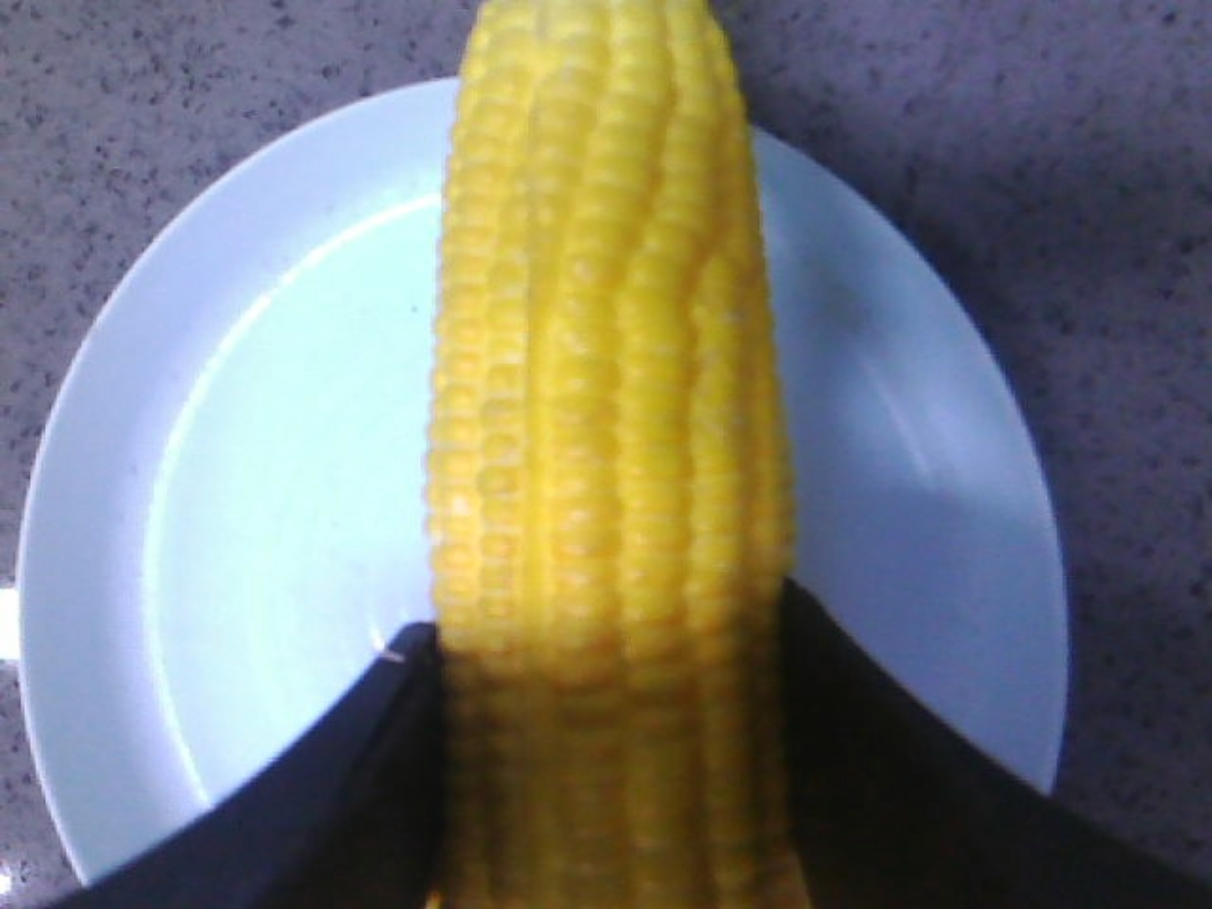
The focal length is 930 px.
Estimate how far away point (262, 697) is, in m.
0.186
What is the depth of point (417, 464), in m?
0.181
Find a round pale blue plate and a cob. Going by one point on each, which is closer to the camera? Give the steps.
Round pale blue plate: pixel (249, 493), depth ≈ 18.8 cm
Cob: pixel (606, 474), depth ≈ 10.3 cm
Comparison: 10.3 < 18.8
Answer: cob
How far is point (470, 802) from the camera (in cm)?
7.5
